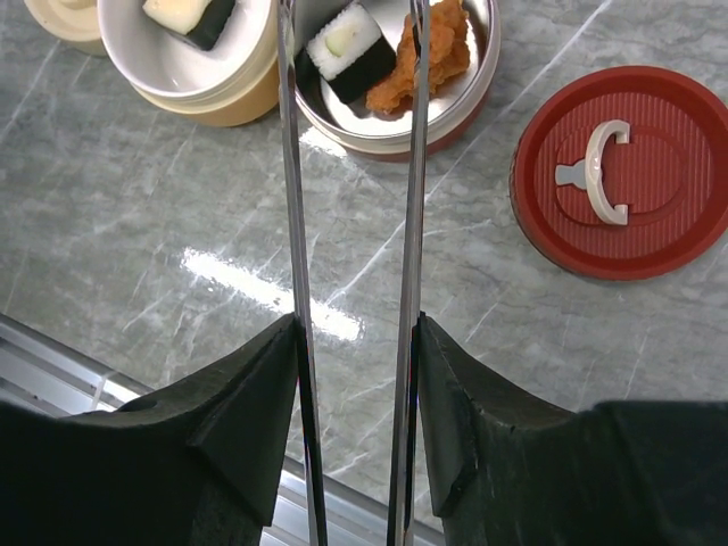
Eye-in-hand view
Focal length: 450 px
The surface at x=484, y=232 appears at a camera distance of 271 mm.
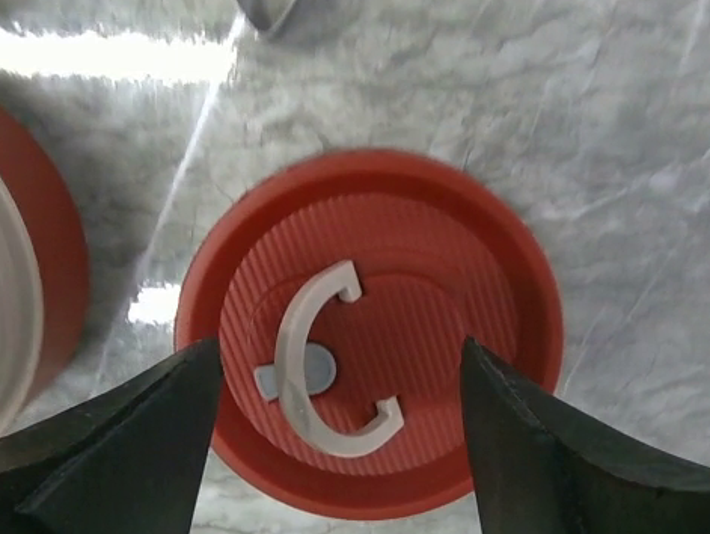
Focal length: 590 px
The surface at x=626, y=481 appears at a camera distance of 62 mm.
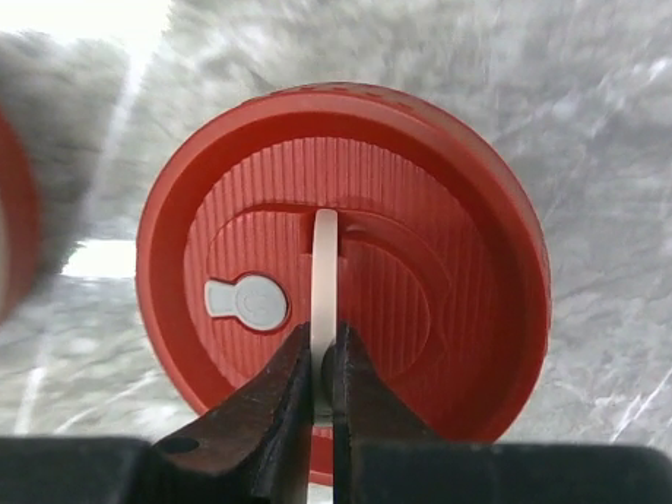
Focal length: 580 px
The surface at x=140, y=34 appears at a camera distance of 180 mm.
